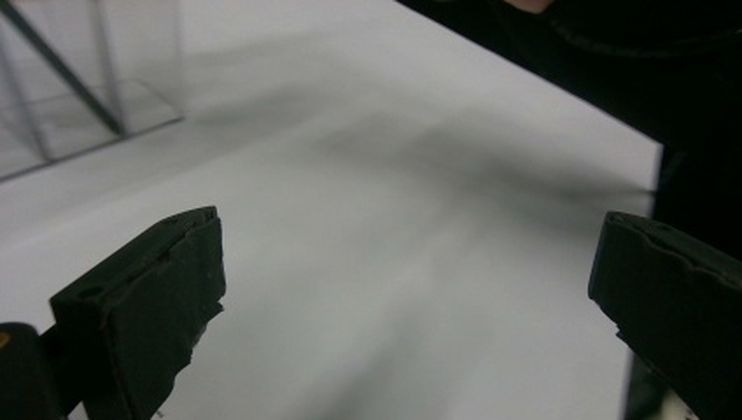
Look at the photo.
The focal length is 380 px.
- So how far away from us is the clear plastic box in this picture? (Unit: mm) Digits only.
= 188
